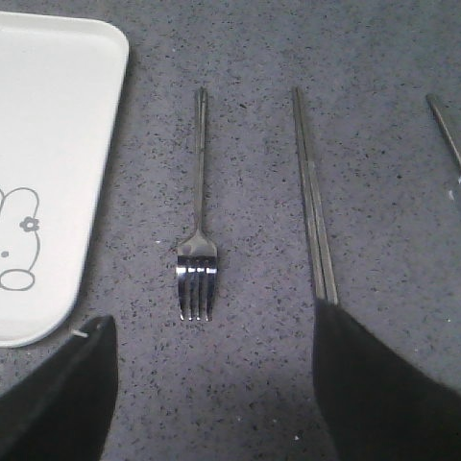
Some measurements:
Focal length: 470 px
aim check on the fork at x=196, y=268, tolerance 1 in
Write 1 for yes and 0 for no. 0
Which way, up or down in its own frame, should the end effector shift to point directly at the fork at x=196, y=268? Down.
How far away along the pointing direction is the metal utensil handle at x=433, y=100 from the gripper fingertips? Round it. About 11 in.
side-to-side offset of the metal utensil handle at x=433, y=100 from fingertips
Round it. 7 in to the right.
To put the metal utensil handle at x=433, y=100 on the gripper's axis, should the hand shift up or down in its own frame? Up.
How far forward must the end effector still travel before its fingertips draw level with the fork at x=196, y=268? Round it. About 6 in.
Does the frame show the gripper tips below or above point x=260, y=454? Above.
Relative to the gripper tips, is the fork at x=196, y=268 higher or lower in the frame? Higher.
